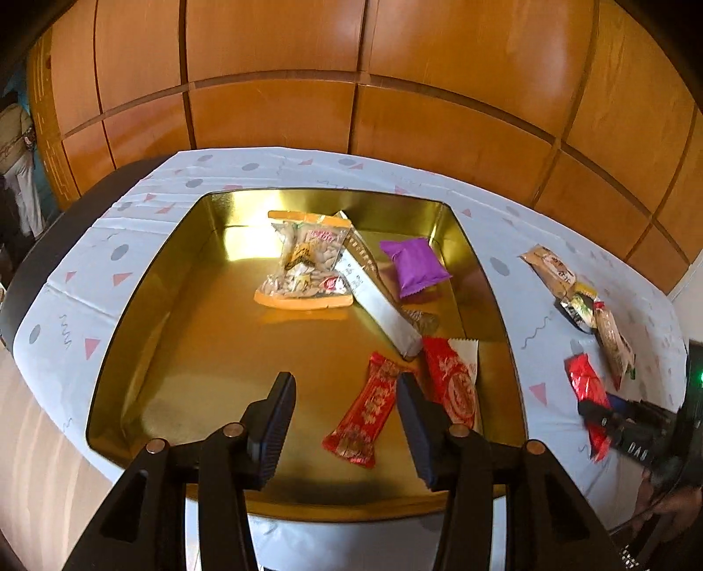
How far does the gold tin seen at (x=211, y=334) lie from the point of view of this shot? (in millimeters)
206 millimeters.

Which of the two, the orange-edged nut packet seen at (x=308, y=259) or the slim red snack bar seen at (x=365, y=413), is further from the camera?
The orange-edged nut packet.

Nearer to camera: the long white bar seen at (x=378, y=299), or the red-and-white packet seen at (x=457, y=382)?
The red-and-white packet.

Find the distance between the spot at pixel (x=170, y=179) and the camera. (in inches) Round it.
15 inches.

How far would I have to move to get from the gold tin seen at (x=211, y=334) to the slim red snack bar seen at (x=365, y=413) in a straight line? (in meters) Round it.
0.14 meters.

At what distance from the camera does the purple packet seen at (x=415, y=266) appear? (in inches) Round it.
9 inches.

